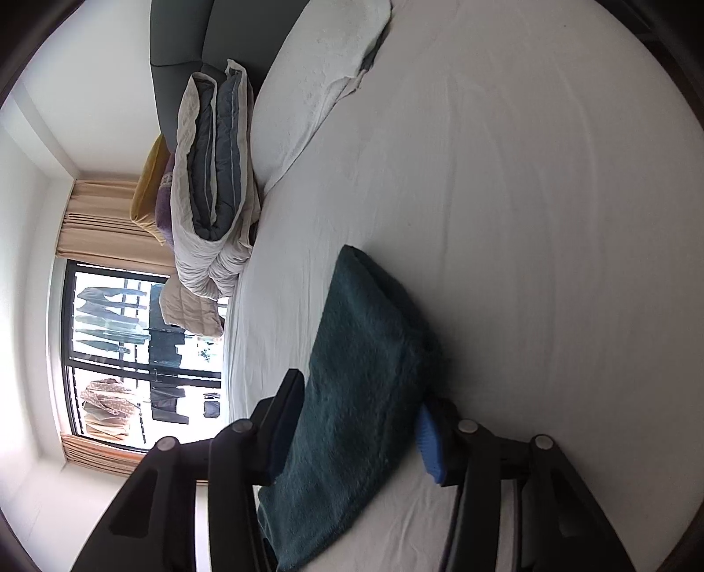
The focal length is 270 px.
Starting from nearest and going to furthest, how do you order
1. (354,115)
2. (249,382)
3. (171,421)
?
(354,115), (249,382), (171,421)

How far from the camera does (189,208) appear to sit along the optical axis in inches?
23.82

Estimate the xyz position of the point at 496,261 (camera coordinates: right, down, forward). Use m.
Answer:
(0.052, -0.016, 0.087)

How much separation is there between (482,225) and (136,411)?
3.593 meters

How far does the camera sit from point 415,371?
108mm

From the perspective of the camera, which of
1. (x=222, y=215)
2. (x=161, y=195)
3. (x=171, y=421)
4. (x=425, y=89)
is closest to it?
(x=425, y=89)

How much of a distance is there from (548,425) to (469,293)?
2.23 inches

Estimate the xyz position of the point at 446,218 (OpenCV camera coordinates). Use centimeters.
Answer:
(4.1, -3.9, 11.0)

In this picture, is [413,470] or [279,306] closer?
[413,470]

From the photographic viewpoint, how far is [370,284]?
152 millimetres

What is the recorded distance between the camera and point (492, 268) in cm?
8.8

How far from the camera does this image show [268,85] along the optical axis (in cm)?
54.2

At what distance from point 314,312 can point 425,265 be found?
5.28 inches

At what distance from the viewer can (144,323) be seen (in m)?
2.419

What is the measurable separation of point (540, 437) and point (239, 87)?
1.066 m

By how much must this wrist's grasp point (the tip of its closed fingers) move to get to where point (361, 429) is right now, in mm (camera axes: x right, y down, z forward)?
(4, 33, 10)

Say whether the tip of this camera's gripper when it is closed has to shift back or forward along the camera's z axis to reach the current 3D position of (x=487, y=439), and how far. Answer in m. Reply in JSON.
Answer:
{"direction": "back", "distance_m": 0.064}

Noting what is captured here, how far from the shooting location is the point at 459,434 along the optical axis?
7.2cm

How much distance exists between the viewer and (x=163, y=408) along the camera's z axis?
2.947 meters

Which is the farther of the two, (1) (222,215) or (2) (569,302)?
(1) (222,215)

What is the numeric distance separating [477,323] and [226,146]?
0.866 meters

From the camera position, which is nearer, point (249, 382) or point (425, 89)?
point (425, 89)

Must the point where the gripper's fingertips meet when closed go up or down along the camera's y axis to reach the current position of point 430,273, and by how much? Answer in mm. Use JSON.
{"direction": "up", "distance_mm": 51}

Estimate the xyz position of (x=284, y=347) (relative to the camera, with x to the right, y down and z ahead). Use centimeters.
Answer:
(-8.0, 4.9, 30.3)

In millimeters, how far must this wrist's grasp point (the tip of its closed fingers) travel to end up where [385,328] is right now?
30

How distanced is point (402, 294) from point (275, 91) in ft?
2.279

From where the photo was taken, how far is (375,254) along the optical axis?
15.7cm
